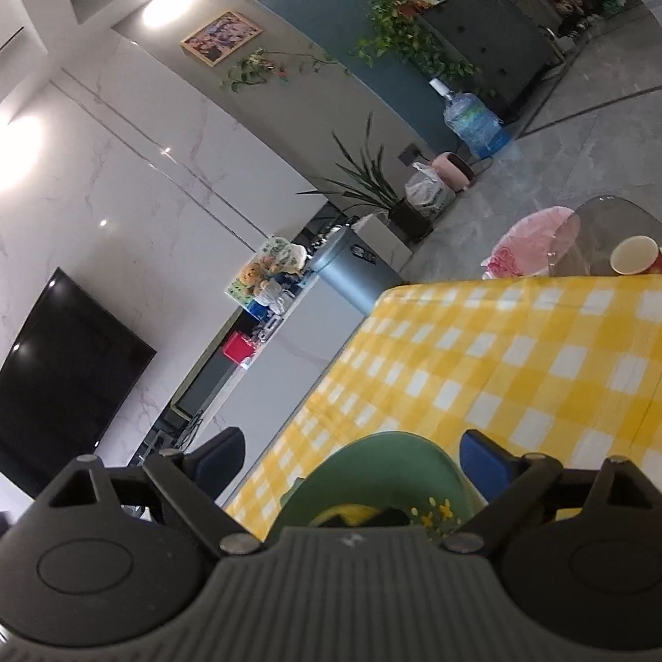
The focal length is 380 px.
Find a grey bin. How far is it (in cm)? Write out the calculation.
Location: (346, 263)
Opposite edges: (337, 291), (374, 251)
Span in pixels = √((374 - 337)² + (291 - 251)²) = 54 px
Physical span ≈ 22.9 cm
Distance = focal length · physical span / span in pixels = 380 · 22.9 / 54 = 161.1 cm
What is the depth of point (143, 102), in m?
1.528
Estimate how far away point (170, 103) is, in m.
1.588
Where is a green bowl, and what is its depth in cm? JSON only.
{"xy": [385, 470], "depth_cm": 25.9}
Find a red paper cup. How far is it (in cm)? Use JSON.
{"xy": [637, 256], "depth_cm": 38.9}
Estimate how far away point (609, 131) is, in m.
1.101
